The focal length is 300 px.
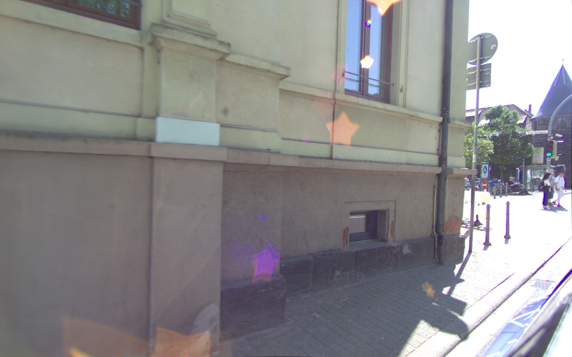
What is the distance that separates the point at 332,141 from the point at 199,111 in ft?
6.29

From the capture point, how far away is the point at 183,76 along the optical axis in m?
2.24

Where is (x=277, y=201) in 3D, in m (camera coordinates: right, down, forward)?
(-0.05, 0.29, 3.29)

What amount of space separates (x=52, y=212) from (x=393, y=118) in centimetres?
405

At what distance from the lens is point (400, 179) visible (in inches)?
174

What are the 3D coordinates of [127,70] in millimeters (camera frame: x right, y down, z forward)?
(-1141, -745, 2176)

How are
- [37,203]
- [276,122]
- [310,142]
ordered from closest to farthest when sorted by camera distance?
[37,203]
[276,122]
[310,142]

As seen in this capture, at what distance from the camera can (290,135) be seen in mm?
3469

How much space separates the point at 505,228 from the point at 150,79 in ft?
32.2

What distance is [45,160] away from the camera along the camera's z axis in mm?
1783

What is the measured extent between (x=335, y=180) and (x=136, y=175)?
2.38 meters

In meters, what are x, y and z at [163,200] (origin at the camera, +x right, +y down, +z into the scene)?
(-0.85, 0.17, 2.12)

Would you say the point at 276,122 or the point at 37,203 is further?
the point at 276,122

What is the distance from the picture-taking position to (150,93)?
2.24 meters

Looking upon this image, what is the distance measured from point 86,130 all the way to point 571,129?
6589 cm

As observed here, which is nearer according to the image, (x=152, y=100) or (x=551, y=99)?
(x=152, y=100)

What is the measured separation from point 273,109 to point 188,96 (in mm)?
871

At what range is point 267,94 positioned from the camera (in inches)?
110

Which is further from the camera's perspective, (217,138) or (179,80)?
(217,138)

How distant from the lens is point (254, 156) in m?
2.56

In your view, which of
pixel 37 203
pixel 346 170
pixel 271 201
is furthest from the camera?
pixel 346 170

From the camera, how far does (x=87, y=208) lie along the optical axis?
6.22ft

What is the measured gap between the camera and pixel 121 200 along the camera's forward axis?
200 centimetres
